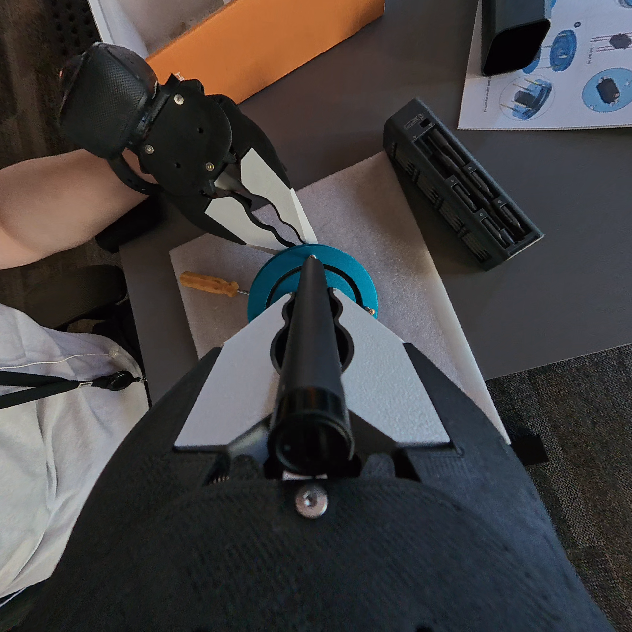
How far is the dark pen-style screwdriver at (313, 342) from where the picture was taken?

About 8.2 cm from the camera.

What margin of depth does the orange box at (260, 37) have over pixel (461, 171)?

3.7 cm farther.

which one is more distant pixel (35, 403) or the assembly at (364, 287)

Pixel (35, 403), I'd say.

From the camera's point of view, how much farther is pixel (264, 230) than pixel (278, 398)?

It's 16.3 cm deeper.

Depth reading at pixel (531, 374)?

Around 84.7 cm.

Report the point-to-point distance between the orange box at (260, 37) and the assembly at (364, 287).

About 27.7 cm, straight-line.

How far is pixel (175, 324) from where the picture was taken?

I'd estimate 32.2 cm.

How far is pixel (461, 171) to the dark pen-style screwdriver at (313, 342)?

It comes to 23.9 cm.

